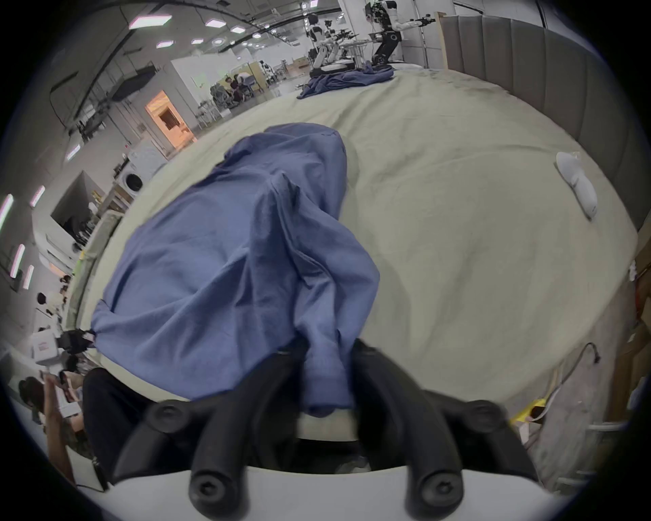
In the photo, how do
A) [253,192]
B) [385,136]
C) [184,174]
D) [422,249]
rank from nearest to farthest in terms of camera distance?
1. [422,249]
2. [253,192]
3. [385,136]
4. [184,174]

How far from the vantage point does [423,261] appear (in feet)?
0.433

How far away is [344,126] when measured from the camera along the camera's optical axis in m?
0.277

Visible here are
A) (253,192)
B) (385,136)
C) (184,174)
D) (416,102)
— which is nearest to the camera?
(253,192)

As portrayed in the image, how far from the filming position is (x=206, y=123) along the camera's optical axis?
14.451 ft

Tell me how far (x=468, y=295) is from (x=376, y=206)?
10.9cm

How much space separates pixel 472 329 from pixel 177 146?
26.448ft

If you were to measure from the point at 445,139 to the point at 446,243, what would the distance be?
7.14 inches

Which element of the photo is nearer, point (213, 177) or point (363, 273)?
point (363, 273)

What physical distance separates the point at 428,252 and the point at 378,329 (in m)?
0.069

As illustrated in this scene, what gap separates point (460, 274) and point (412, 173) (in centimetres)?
12.0

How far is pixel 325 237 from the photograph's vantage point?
0.403ft

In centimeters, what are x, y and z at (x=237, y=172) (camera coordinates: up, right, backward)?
(11.3, -11.3, -21.5)

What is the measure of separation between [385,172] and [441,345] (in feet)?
0.576

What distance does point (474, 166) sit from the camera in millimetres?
164

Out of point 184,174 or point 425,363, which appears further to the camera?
point 184,174

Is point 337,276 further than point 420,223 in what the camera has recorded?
No

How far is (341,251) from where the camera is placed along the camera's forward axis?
0.391ft

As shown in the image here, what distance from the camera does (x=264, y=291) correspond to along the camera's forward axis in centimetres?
11.6

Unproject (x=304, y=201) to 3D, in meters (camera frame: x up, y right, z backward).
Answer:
(0.044, -0.015, -0.139)

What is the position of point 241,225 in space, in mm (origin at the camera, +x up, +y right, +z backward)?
(33, -78, -166)

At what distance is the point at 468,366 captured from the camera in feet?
0.288

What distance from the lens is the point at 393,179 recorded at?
7.18 inches
